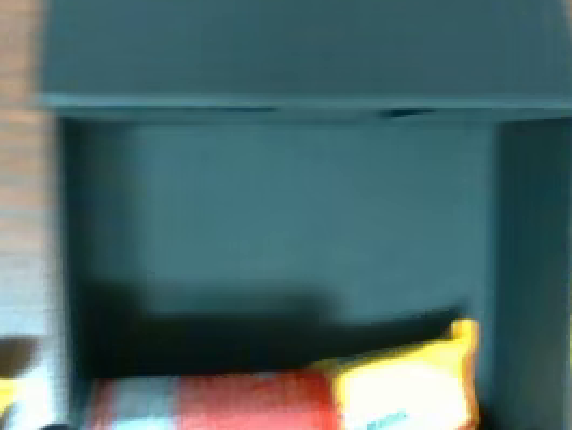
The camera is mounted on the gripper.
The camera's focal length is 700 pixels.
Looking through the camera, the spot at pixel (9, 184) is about 0.31 meters away.
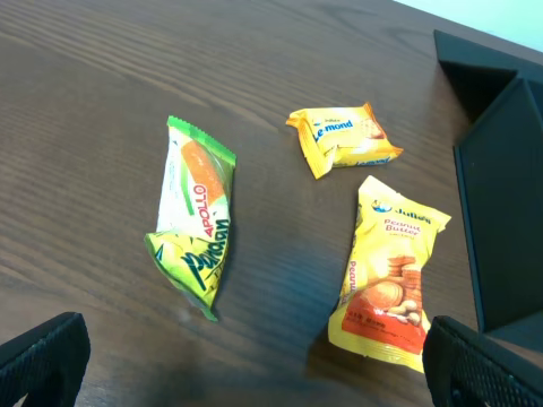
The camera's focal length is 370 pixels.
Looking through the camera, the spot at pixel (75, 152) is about 0.25 meters away.
